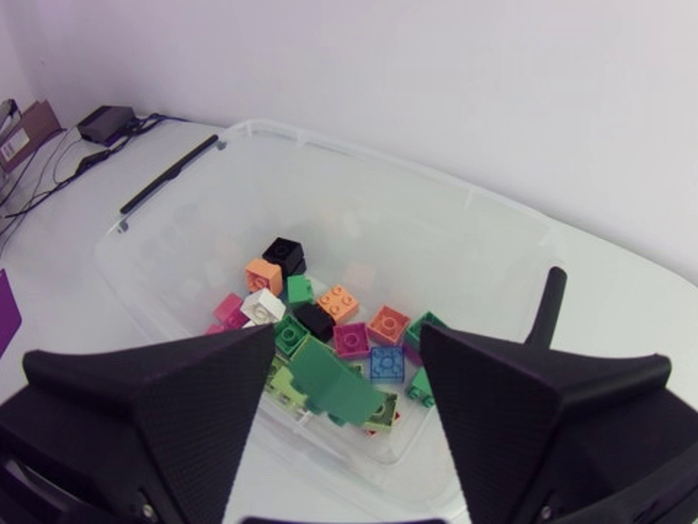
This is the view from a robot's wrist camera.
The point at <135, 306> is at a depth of 162 mm.
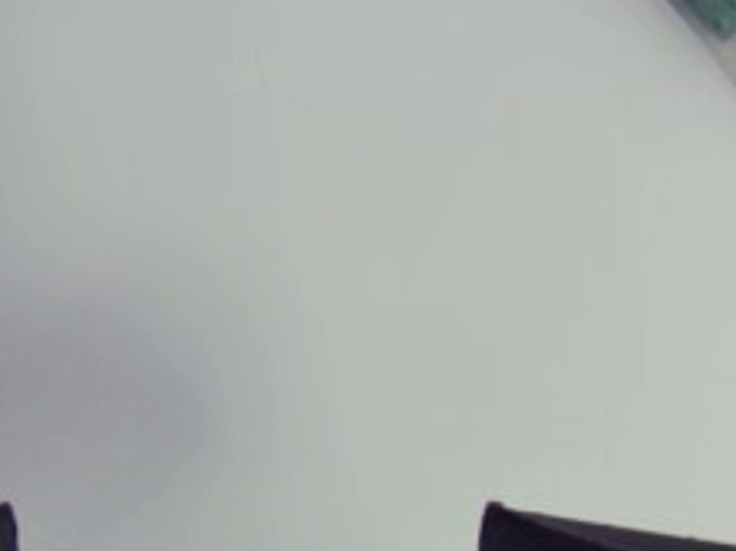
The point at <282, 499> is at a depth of 191 mm.
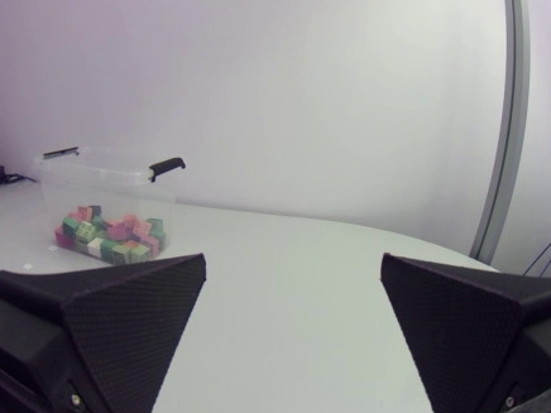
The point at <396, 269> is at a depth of 90 mm.
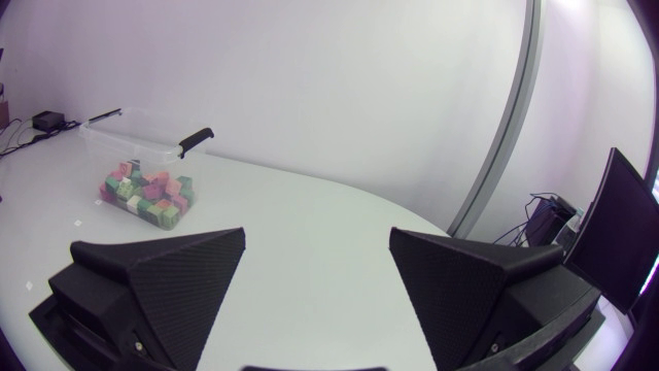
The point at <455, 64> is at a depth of 639 mm.
